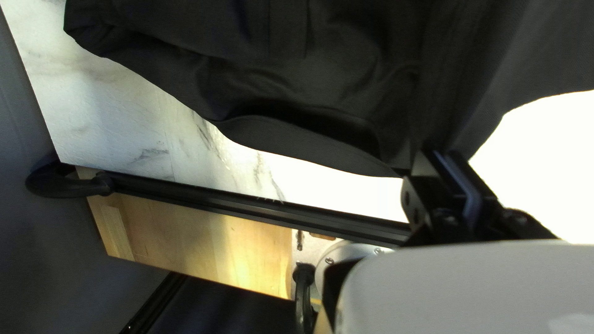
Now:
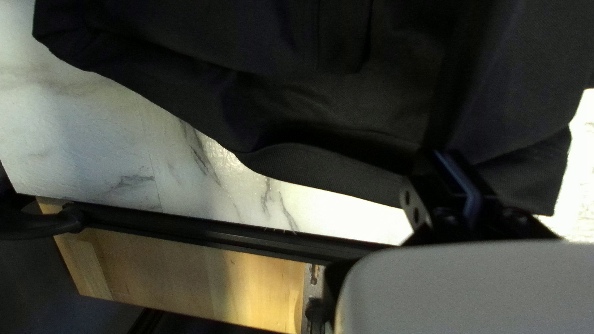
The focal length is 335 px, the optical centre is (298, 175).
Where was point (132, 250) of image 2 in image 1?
[151, 215]
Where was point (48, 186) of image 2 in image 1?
[85, 157]
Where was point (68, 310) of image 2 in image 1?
[98, 269]
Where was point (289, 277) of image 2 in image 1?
[280, 243]
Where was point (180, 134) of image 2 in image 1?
[189, 114]
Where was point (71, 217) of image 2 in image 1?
[102, 182]
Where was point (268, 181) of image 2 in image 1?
[259, 156]
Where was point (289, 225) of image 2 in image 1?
[277, 195]
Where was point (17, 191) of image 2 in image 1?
[61, 161]
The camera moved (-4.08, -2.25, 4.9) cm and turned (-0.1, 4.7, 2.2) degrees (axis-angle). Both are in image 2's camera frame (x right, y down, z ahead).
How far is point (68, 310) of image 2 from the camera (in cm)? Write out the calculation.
Same point in image 1: (98, 269)
Lens distortion: small
Corrected for the turn = (98, 269) rotated by (0.1, -4.7, -2.2) degrees = (63, 282)
Parallax in y = 282 − 310 = -28 px
Pixels from centre = 282 − 175 = 107 px
Depth = (focal length × move down − pixels from centre × move ahead) ÷ parallax = (335 × (-2.25) − 107 × 4.9) ÷ (-28) = (-753.75 − 524.3) ÷ (-28) = -1278.05 ÷ (-28) = 45.6 cm
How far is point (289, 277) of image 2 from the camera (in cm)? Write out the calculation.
Same point in image 1: (280, 243)
Lens distortion: small
Corrected for the turn = (280, 243) rotated by (0.1, -4.7, -2.2) degrees = (255, 244)
Parallax in x = 255 − 289 = -34 px
Pixels from centre = 255 − 298 = -43 px
Depth = (focal length × move right − pixels from centre × move ahead) ÷ parallax = (335 × (-4.08) − (-43) × 4.9) ÷ (-34) = (-1366.8 − (-210.7)) ÷ (-34) = -1156.1 ÷ (-34) = 34.0 cm
